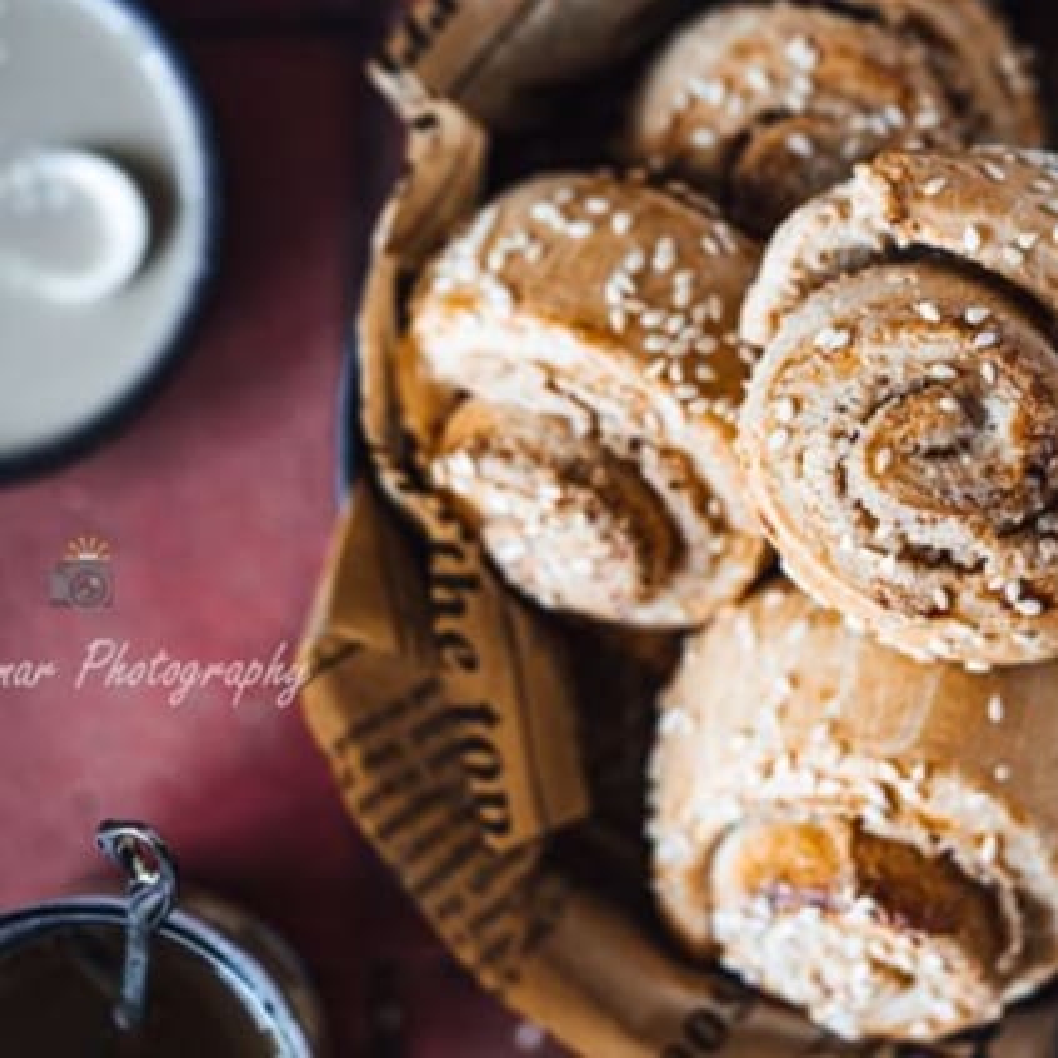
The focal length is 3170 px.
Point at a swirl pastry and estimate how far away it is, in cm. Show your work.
Location: (979, 403)
Endpoints: (919, 153), (1039, 659)
Span in pixels = sqrt((1039 - 919)^2 + (659 - 153)^2) = 520 px
Physical span: about 8.0 cm
Distance from the camera = focal length * physical span / span in pixels = 3170 * 8.0 / 520 = 48.8 cm
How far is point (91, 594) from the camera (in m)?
0.586
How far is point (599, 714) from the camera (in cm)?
59.2
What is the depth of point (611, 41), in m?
0.579
